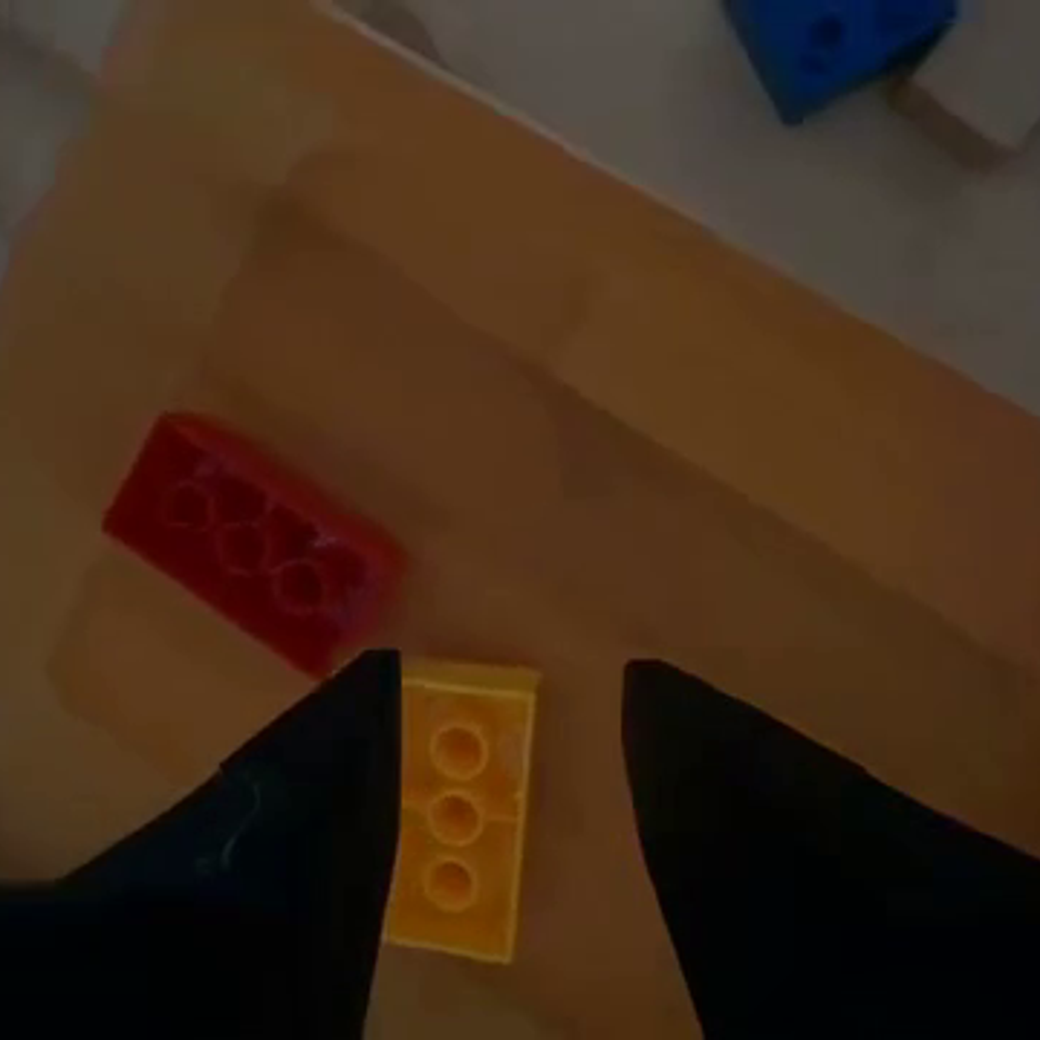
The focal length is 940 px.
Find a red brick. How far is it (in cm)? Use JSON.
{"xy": [244, 538], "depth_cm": 21.8}
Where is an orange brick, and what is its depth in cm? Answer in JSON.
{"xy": [460, 801], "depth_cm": 21.3}
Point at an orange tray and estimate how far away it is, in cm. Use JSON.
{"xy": [743, 547], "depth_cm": 21.6}
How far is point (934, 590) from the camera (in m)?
0.21
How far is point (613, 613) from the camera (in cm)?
22.4
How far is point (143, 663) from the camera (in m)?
0.25
